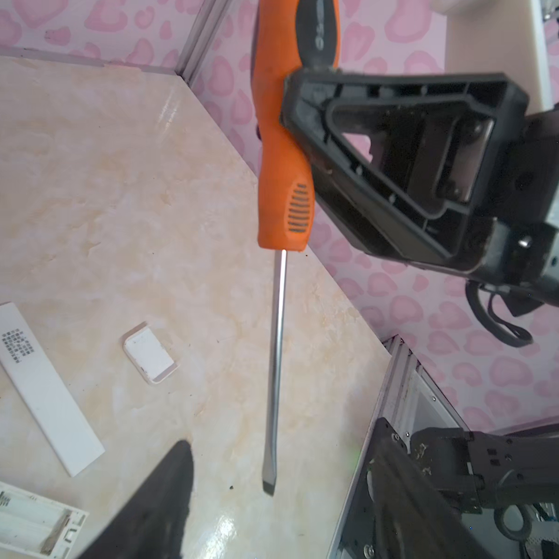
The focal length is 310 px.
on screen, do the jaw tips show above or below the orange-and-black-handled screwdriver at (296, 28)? Below.
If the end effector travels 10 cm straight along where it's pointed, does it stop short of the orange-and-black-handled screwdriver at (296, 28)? No.
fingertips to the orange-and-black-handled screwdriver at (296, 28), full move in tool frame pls Right by 0.6 cm / up by 11.0 cm / forward by 6.3 cm.
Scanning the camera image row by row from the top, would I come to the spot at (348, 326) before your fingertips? Yes.
